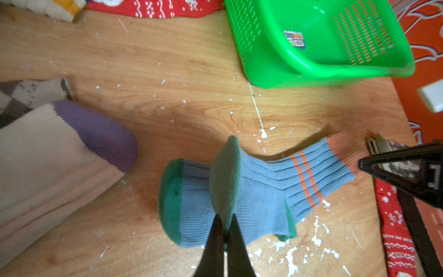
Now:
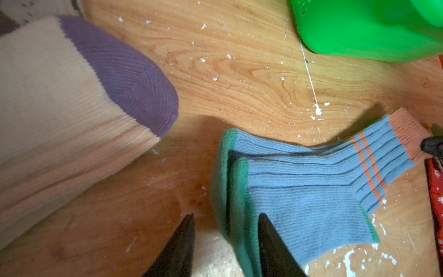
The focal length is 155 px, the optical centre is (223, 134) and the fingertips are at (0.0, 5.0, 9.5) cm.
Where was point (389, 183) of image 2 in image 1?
[324, 193]
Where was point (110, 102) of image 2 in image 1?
[88, 151]
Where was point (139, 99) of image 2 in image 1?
[108, 146]
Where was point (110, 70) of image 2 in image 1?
[87, 131]
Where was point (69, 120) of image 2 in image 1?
[59, 167]
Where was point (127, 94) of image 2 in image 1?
[99, 144]
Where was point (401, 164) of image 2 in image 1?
[339, 177]
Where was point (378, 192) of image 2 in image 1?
[313, 199]
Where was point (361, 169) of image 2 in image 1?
[297, 179]
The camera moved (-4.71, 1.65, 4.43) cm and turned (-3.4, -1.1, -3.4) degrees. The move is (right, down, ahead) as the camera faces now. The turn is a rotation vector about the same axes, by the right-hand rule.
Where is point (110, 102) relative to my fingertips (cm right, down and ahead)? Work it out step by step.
In image 1: (88, 151)
Lens distortion: small, but non-square pixels can throw off triangulation
Estimated depth ≈ 9.2 cm
Right of the camera = (x - centre x) · depth / focal length = (110 - 223) · 9.2 / 155 = -6.7 cm
Down from the camera = (y - centre y) · depth / focal length = (102 - 134) · 9.2 / 155 = -1.9 cm
From the fingertips = (right, down, depth) - fingertips = (-6.7, -1.9, 9.2) - (0.0, 5.0, 9.5) = (-6.7, -6.9, -0.3) cm
Between the fingers? no
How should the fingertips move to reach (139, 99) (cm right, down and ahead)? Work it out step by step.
In image 1: (108, 146)
Lens distortion: small, but non-square pixels can throw off triangulation
Estimated depth ≈ 9.5 cm
Right of the camera = (x - centre x) · depth / focal length = (139 - 223) · 9.5 / 155 = -5.1 cm
Down from the camera = (y - centre y) · depth / focal length = (99 - 134) · 9.5 / 155 = -2.1 cm
From the fingertips = (right, down, depth) - fingertips = (-5.1, -2.1, 9.5) - (0.0, 5.0, 9.5) = (-5.1, -7.1, 0.0) cm
Between the fingers? no
